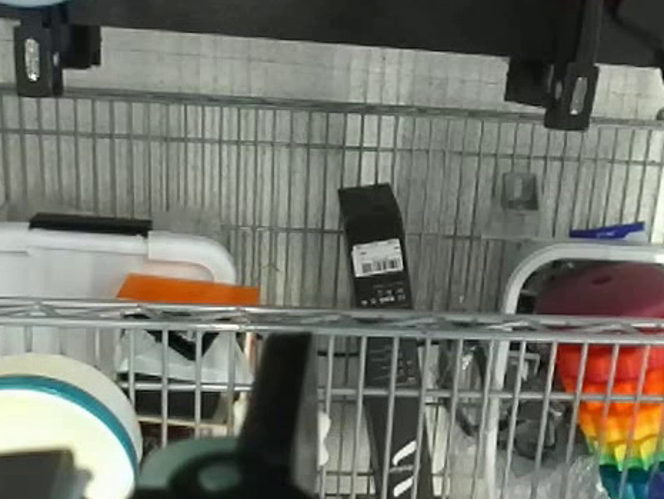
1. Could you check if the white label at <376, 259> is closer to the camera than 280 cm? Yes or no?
yes
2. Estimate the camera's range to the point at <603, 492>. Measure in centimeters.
About 111.7 cm from the camera.
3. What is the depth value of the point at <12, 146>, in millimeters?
It's about 1296 mm away.
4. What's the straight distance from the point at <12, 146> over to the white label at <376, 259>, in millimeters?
It's about 480 mm.
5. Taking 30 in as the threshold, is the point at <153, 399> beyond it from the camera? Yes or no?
yes
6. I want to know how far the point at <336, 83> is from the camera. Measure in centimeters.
About 129.3 cm.
